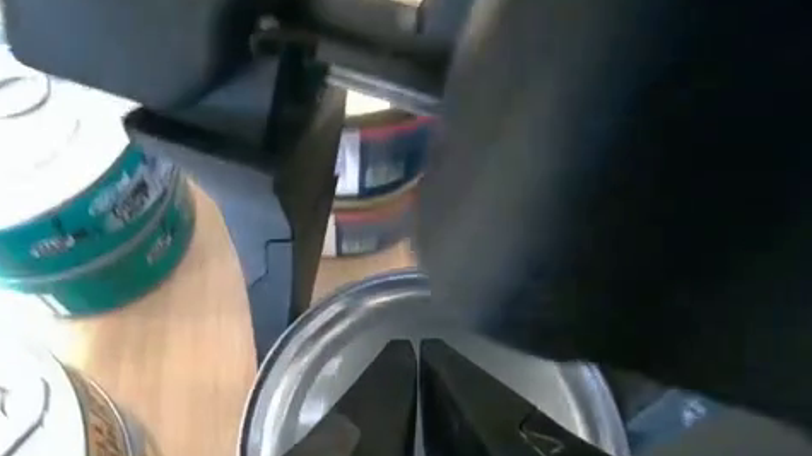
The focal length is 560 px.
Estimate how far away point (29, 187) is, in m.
0.160
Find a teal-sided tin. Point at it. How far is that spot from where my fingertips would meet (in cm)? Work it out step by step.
Where the fingertips would meet: at (418, 361), depth ~ 11.0 cm
Teal-sided tin: at (106, 284), depth ~ 19.1 cm
Ahead = object depth - fingertip depth = 19.1 - 11.0 = 8.1 cm
Right of the fingertips ~ -10.0 cm
Down from the fingertips ~ -1.2 cm
Straight-line distance = sqrt(ahead**2 + right**2 + down**2) = sqrt(8.1**2 + (-10.0)**2 + (-1.2)**2) = 12.9 cm
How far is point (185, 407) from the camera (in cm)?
19.1
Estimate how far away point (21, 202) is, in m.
0.157
